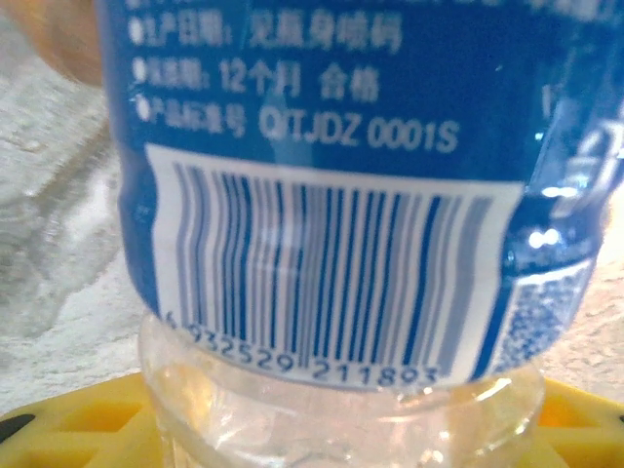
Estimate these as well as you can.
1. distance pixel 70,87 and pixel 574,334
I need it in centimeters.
22.4
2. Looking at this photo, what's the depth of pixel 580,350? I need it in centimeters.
13.8
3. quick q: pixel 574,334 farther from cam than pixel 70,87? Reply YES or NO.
NO.
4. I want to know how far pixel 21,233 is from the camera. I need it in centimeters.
18.5
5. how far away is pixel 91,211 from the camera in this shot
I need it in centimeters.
17.3
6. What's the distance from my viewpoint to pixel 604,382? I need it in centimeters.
13.9
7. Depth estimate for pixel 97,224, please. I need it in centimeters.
17.4
